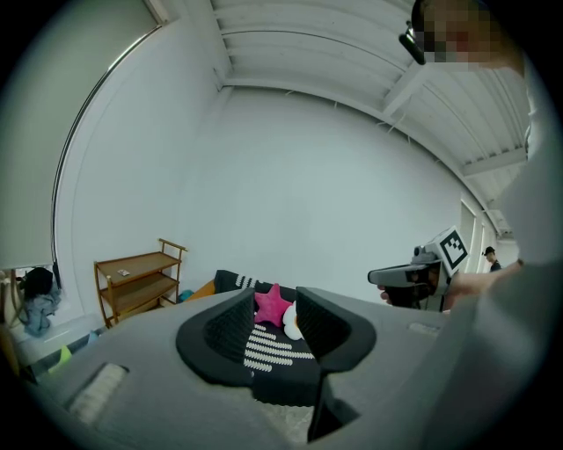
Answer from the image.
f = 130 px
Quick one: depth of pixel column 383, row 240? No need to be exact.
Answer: Approx. 4ft.
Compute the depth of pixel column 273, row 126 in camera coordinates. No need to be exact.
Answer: Approx. 4ft.
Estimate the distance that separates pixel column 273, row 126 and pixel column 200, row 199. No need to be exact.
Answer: Approx. 4ft.
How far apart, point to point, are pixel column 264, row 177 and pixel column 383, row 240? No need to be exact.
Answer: Approx. 5ft.
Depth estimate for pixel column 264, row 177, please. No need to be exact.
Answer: Approx. 4ft.
